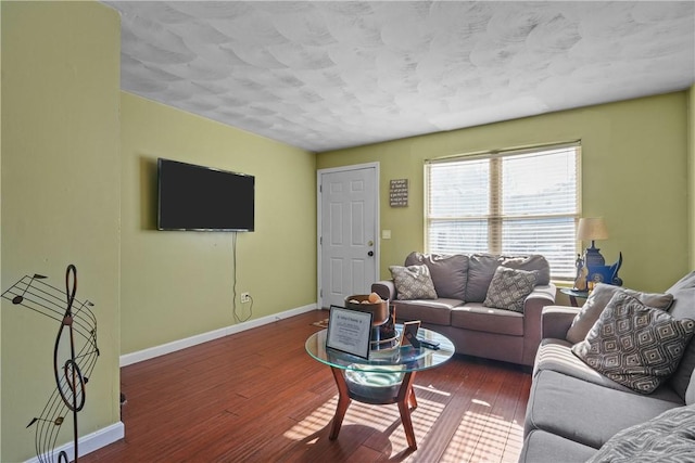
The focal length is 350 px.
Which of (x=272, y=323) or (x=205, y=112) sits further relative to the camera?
(x=272, y=323)

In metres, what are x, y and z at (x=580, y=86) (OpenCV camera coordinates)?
(1.99, -1.24, 2.97)

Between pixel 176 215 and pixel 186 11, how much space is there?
1904mm

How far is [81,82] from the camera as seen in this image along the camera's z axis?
1.84 metres

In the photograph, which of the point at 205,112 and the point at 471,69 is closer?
the point at 471,69

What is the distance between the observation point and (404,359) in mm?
1890

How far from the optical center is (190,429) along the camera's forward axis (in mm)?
2045

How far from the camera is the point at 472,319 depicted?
304 cm

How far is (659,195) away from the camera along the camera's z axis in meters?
3.15

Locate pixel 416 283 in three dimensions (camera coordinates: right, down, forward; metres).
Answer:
(0.71, 0.53, 3.58)

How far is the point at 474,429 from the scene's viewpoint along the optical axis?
80.7 inches

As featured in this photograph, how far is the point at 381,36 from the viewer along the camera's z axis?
2.21m

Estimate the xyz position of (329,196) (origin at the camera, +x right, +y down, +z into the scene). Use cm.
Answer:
(-27, -51, 517)

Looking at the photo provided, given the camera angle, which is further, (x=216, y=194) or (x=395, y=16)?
(x=216, y=194)

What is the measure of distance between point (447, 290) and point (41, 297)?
3.24m

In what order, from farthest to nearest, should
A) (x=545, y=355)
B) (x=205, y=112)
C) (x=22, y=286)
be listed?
(x=205, y=112)
(x=545, y=355)
(x=22, y=286)

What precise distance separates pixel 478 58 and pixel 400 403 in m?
2.35

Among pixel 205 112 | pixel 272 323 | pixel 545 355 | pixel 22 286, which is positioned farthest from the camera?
pixel 272 323

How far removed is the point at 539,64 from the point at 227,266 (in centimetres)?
350

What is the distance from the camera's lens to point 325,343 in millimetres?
2119

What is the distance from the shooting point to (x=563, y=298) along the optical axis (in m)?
3.54

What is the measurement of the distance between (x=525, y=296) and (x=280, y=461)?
2.37 metres

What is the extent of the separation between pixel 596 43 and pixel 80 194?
3.26m
